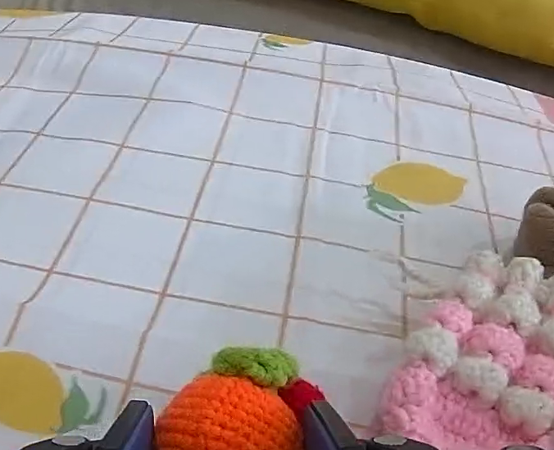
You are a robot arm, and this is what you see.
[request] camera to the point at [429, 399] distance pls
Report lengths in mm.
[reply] about 187 mm
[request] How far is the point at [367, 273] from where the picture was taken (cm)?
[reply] about 27.1 cm
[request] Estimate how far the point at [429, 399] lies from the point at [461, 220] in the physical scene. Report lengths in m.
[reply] about 0.144 m
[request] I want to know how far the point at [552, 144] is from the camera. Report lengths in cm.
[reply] about 38.2 cm
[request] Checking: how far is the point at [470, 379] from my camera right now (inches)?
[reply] about 7.5 in
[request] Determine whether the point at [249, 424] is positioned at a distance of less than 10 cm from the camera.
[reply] no
